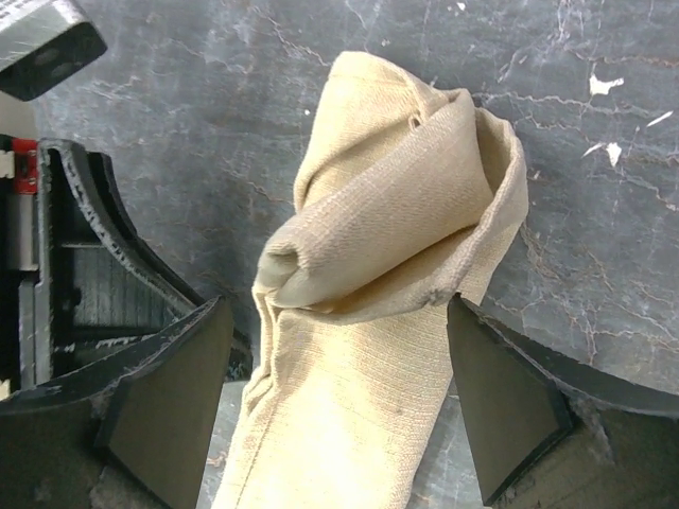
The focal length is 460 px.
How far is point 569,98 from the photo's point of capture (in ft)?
0.556

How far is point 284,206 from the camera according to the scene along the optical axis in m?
0.227

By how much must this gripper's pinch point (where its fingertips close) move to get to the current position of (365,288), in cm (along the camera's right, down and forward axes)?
(1.0, -0.5, 2.0)

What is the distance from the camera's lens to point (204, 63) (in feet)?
0.822

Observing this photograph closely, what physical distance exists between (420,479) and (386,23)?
0.200m

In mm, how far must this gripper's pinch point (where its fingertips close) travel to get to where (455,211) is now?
53

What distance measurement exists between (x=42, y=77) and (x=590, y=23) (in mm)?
210

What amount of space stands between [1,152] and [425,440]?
0.189 m

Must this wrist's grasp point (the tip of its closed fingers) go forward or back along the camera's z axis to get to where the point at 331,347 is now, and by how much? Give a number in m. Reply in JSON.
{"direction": "forward", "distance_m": 0.047}

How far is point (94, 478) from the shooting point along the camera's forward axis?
0.226 ft

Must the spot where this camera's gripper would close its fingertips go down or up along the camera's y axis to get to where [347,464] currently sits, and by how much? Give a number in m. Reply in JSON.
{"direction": "down", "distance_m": 0.073}

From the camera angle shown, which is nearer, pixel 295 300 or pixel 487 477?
pixel 487 477

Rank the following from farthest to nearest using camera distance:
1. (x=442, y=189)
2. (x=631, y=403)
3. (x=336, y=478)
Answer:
(x=336, y=478), (x=442, y=189), (x=631, y=403)

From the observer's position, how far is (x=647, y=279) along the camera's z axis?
158 mm

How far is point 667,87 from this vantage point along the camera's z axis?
0.510ft

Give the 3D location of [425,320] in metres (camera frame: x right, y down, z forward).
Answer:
(0.035, 0.027, 0.186)

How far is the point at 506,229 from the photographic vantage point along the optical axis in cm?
16.8

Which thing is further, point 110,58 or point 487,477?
point 110,58

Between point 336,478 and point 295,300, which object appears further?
point 336,478

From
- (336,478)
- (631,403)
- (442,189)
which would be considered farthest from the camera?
(336,478)

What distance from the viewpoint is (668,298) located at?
15.5 centimetres

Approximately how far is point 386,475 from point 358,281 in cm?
8.9

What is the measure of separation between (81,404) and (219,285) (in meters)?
0.182

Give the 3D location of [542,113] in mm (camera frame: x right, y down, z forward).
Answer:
(77, -54, 173)

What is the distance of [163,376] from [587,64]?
0.174 meters

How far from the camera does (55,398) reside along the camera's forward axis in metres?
0.070

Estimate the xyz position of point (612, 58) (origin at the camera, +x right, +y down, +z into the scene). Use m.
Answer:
(0.098, -0.070, 0.163)
